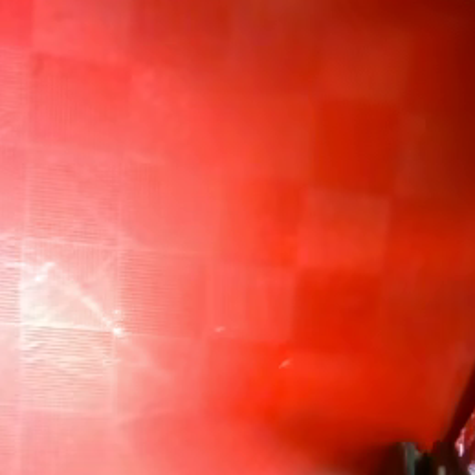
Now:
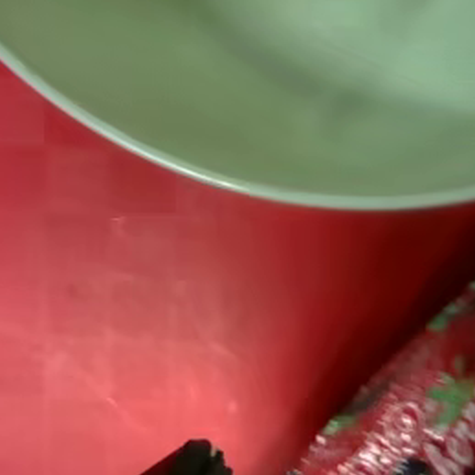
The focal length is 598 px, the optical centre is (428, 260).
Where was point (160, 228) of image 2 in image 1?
[203, 94]
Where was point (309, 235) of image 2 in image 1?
[411, 123]
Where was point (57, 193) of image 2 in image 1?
[48, 27]
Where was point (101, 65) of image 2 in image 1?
out of view
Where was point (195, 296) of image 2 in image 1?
[247, 196]
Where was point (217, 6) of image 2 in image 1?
out of view
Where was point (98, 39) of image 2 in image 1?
out of view
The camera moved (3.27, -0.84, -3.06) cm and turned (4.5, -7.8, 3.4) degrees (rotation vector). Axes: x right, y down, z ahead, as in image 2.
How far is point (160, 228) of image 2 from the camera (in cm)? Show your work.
In image 1: (203, 94)
Lens distortion: small
Corrected for the turn = (203, 94) rotated by (-4.5, 7.8, -3.4) degrees = (287, 160)
Shift in x = 287 − 160 = 127 px
Pixels from centre = 287 − 428 = -141 px
Depth = (focal length × move right − pixels from centre × move ahead) ÷ shift = (598 × 3.27 − (-141) × (-3.06)) ÷ 127 = (1955.46 − 431.46) ÷ 127 = 1524 ÷ 127 = 12.0 cm
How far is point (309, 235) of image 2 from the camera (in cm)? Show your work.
In image 1: (411, 123)
Lens distortion: small
Corrected for the turn = (411, 123) rotated by (-4.5, 7.8, -3.4) degrees = (486, 170)
Shift in x = 486 − 309 = 177 px
Pixels from centre = 486 − 428 = 58 px
Depth = (focal length × move right − pixels from centre × move ahead) ÷ shift = (598 × 3.27 − 58 × (-3.06)) ÷ 177 = (1955.46 − (-177.48)) ÷ 177 = 2132.94 ÷ 177 = 12.1 cm
